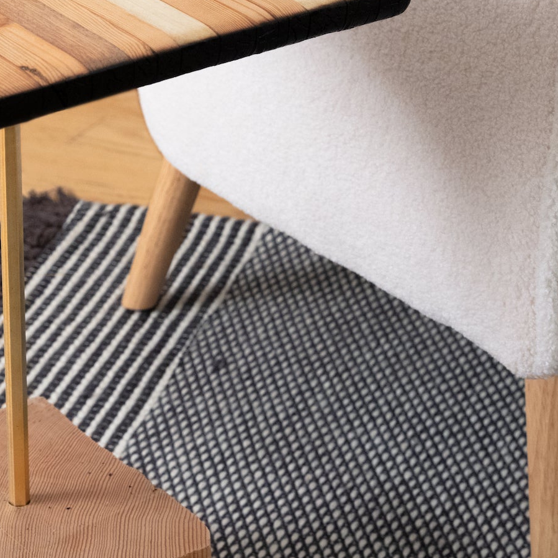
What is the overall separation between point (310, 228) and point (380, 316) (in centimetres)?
33

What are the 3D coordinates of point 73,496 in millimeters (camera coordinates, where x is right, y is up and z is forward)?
(-132, -140, 952)

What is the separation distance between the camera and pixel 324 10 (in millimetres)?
791

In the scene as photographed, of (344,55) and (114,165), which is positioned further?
(114,165)

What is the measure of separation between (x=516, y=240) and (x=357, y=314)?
48 centimetres

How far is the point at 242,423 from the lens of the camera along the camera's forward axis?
126cm

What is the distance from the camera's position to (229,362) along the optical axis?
1337mm

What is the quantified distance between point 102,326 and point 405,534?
1.22 feet

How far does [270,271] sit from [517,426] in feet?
1.01

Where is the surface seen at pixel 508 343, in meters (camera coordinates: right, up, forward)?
(0.15, -0.04, 0.98)

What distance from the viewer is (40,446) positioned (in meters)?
1.00

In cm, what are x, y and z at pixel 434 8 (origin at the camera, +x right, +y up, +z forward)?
(10, 17, 92)

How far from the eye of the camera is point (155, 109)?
120 centimetres

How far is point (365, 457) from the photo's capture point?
4.05 feet

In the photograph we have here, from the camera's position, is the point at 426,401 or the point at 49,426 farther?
the point at 426,401

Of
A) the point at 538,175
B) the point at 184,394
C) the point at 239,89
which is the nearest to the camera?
the point at 538,175

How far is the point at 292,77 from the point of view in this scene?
3.41ft

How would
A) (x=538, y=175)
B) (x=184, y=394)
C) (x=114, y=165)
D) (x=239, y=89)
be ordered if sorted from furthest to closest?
(x=114, y=165) → (x=184, y=394) → (x=239, y=89) → (x=538, y=175)

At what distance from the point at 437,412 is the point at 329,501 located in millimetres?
155

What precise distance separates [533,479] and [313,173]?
0.26 meters

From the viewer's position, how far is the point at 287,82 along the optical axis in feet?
3.43

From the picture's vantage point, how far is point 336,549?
1.14 metres
